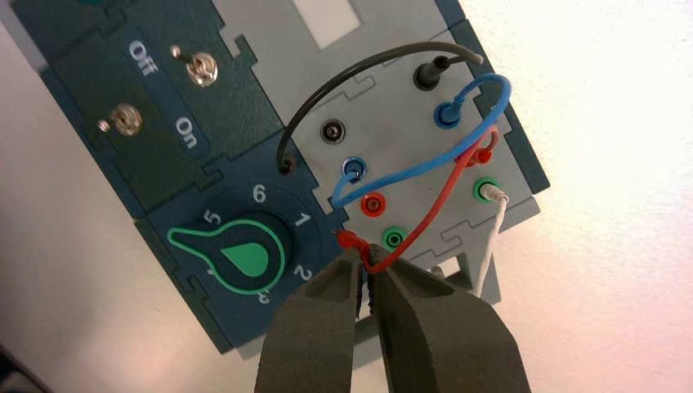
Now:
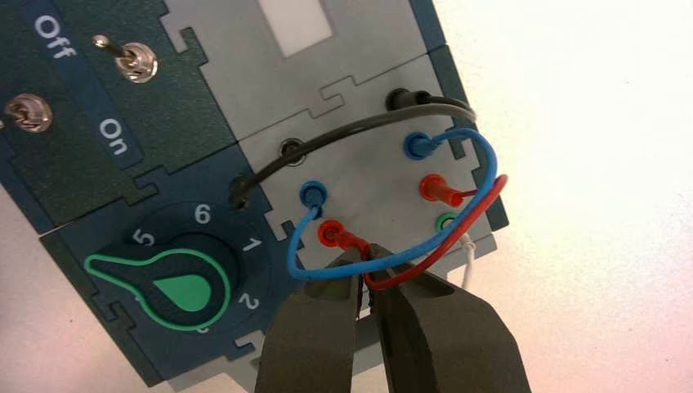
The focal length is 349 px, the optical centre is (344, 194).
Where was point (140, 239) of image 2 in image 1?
[209, 219]
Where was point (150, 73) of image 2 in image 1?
[213, 77]
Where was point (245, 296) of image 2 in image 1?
[299, 268]
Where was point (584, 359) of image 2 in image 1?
[676, 352]
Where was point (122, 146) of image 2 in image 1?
[193, 140]
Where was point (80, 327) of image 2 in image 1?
[165, 315]
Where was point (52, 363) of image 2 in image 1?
[145, 348]
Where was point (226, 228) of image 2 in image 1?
[280, 204]
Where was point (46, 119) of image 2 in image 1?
[137, 123]
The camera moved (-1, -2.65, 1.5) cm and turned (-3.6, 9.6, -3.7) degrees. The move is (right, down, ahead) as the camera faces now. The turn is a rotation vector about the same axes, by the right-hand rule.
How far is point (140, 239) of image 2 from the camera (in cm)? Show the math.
Match in image 1: (209, 219)
Lens distortion: small
With the camera's turn undone = (209, 219) rotated by (3.6, -9.6, 3.7) degrees = (136, 187)
Disparity in y = 187 - 239 = -52 px
Pixels from centre = 187 - 194 = -7 px
Depth = (focal length × move down - pixels from centre × move ahead) / disparity = (349 × (-2.65) - (-7) × 1.5) / (-52) = (-924.85 - (-10.5)) / (-52) = -914.35 / (-52) = 17.6 cm
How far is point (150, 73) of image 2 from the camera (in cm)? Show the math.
Match in image 1: (213, 77)
Lens distortion: small
With the camera's turn undone = (213, 77) rotated by (3.6, -9.6, 3.7) degrees = (146, 30)
Disparity in y = 30 - 73 = -43 px
Pixels from centre = 30 - 194 = -164 px
Depth = (focal length × move down - pixels from centre × move ahead) / disparity = (349 × (-2.65) - (-164) × 1.5) / (-43) = (-924.85 - (-246)) / (-43) = -678.85 / (-43) = 15.8 cm
